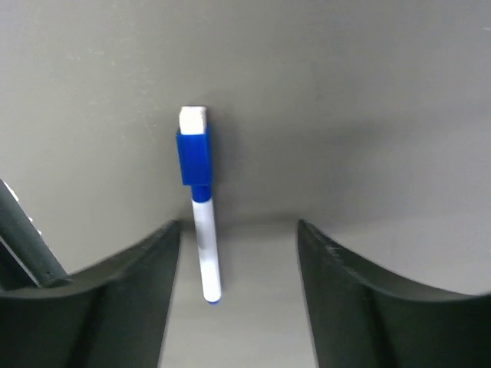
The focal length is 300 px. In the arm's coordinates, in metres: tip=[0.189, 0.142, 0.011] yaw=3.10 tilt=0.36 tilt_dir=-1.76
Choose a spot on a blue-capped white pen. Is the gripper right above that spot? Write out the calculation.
Blue-capped white pen: at (193, 133)
Going straight down, the gripper lands at: (237, 225)
Offset right in the image: about -0.017 m
Offset up in the image: about 0.052 m
Image right, in the arm's axes = (cos(yaw), sin(yaw)) = (cos(3.10), sin(3.10)) = (-0.999, 0.042)
Image up, in the arm's axes = (-sin(yaw), cos(yaw)) = (-0.042, -0.999)
Move = offset right * image right + offset up * image up = -0.017 * (-0.999, 0.042) + 0.052 * (-0.042, -0.999) = (0.015, -0.053) m
New position = tip + move = (0.189, 0.142) + (0.015, -0.053) = (0.204, 0.089) m
Length of the move = sqrt(0.015^2 + (-0.053)^2) = 0.055 m
Lined up (within 0.02 m)? 0.055 >= 0.02, so no
